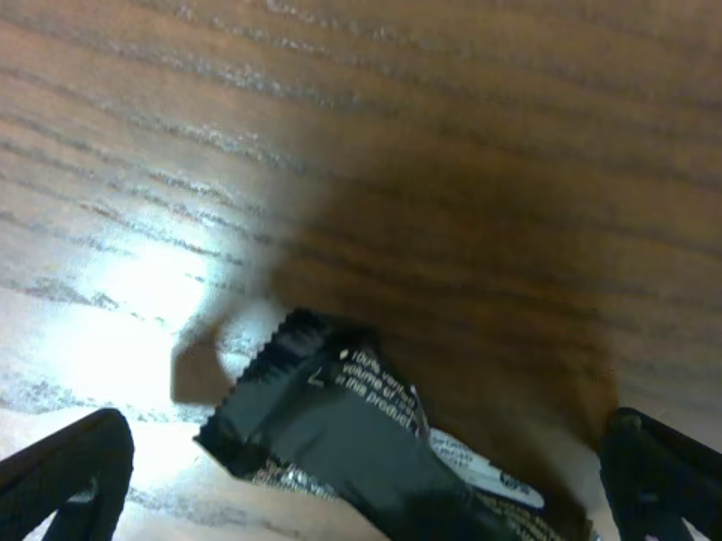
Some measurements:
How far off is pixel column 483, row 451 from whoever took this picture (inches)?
I'd say 4.0 inches.
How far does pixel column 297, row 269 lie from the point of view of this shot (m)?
Looks like 0.095 meters.
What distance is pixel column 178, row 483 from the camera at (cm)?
I'd say 11.3 centimeters.
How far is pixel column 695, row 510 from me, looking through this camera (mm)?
The camera is 73 millimeters from pixel column 695, row 510.
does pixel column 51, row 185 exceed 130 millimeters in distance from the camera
no
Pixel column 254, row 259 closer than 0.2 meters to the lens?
yes
